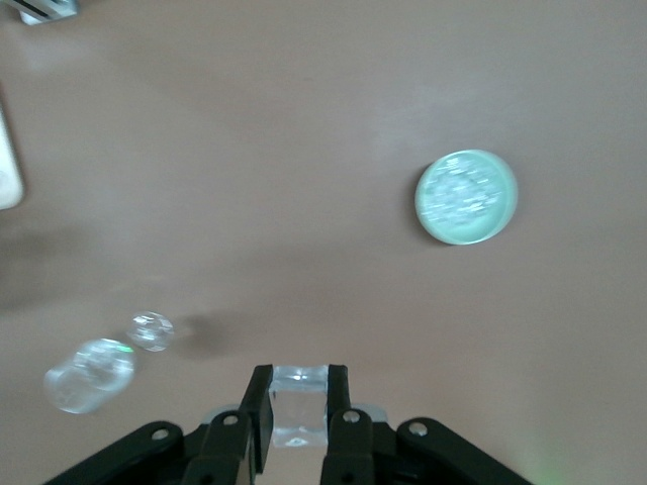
Q: What's the green bowl's width? Answer in a sentence.
A: The span of the green bowl from edge to edge is 14.3cm.
Q: What's the distance from my viewpoint to the green bowl? Answer in a sentence.
A: The z-distance from the camera to the green bowl is 58.1cm.
